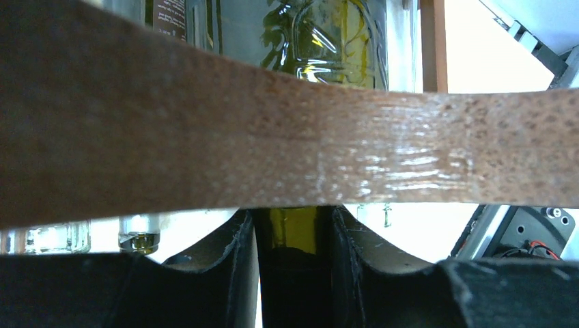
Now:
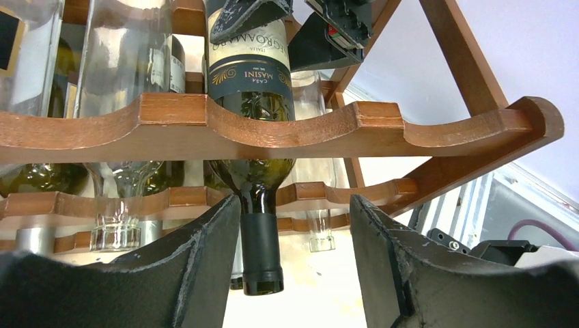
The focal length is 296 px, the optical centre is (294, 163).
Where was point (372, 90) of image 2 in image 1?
out of view
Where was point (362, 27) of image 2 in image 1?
moved
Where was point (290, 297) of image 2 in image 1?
hidden
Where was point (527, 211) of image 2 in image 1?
out of view
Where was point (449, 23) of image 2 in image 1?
out of view
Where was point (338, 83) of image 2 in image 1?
out of view
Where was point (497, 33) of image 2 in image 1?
out of view
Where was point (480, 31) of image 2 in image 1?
out of view
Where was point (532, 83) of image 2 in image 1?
out of view
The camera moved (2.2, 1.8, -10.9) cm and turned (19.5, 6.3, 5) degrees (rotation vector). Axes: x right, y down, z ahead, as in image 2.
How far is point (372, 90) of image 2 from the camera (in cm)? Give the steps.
Match in image 1: out of view, so can't triangulate
Depth ≈ 54.2 cm
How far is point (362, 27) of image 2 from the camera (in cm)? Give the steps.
Match in image 1: it moved, so can't triangulate
Depth ≈ 22.8 cm
